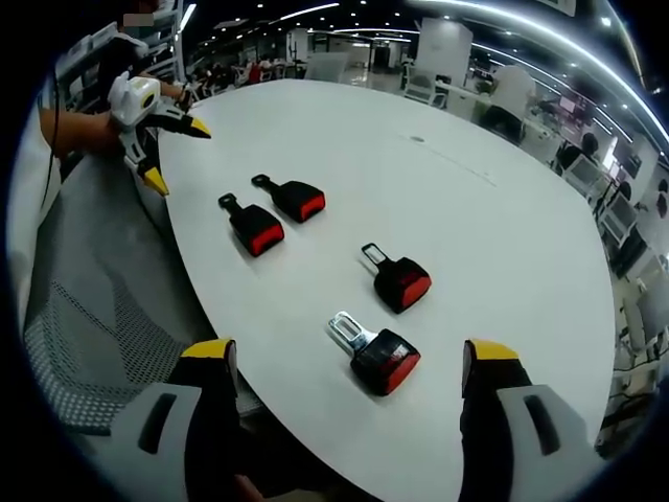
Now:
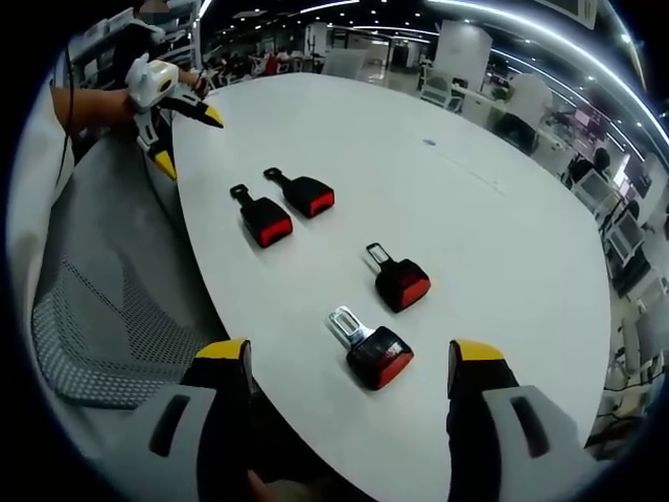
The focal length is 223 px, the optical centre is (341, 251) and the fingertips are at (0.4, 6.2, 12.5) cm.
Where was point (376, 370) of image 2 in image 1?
[383, 375]
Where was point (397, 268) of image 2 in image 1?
[395, 267]
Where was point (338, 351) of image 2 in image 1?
[341, 359]
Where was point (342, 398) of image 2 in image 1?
[348, 406]
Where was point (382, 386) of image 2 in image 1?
[390, 391]
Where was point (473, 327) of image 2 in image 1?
[475, 323]
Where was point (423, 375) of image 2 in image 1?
[432, 376]
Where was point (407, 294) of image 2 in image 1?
[407, 293]
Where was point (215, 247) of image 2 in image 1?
[206, 258]
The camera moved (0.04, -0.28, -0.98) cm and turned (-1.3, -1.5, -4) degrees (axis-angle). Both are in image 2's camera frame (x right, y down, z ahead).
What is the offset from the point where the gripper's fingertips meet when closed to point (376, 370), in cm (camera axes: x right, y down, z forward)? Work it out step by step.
Same point in image 1: (383, 375)
Lens distortion: too large to triangulate
Estimated depth ~ 17.8 cm
Right of the camera ~ 3.2 cm
Down from the camera ~ 10.8 cm
From the fingertips = (right, down, depth) - fingertips = (3.2, 10.8, 17.8) - (0.4, 6.2, 12.5) = (2.8, 4.6, 5.3) cm
Between the fingers? no
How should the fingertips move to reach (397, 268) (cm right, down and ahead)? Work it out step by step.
Same point in image 1: (395, 267)
Lens distortion: small
Corrected for the turn = (395, 267) rotated by (1.3, 1.5, 4) degrees = (400, 266)
Parallax in x = 400 - 397 = 3 px, too small to triangulate
Estimated depth ~ 25.4 cm
Right of the camera ~ 6.6 cm
Down from the camera ~ 2.0 cm
From the fingertips = (right, down, depth) - fingertips = (6.6, 2.0, 25.4) - (0.4, 6.2, 12.5) = (6.2, -4.2, 12.9) cm
Between the fingers? no
